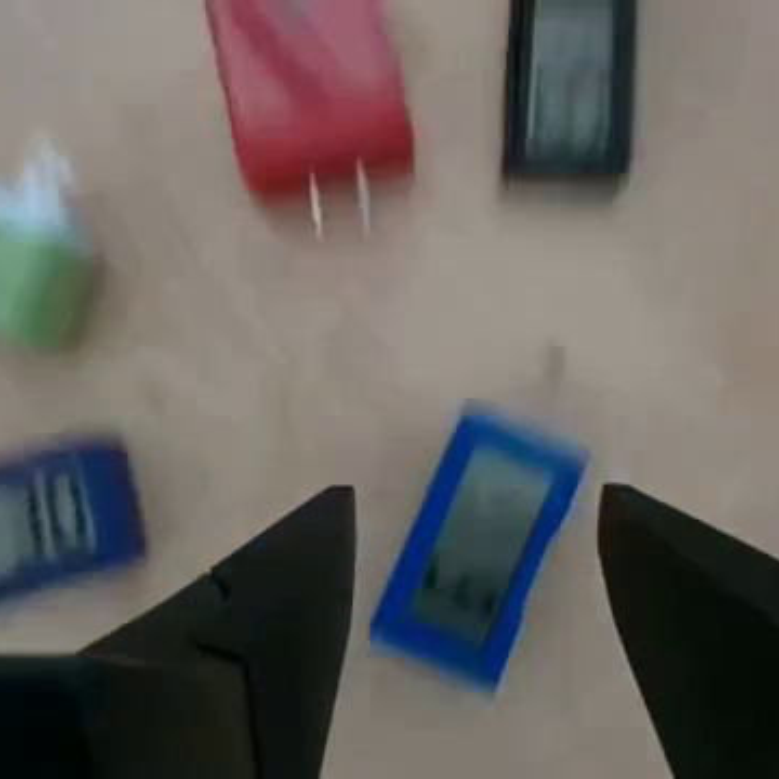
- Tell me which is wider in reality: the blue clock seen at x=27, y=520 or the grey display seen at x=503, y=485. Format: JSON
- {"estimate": "blue clock"}
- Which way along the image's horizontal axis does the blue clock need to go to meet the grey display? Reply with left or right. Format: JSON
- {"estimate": "right"}
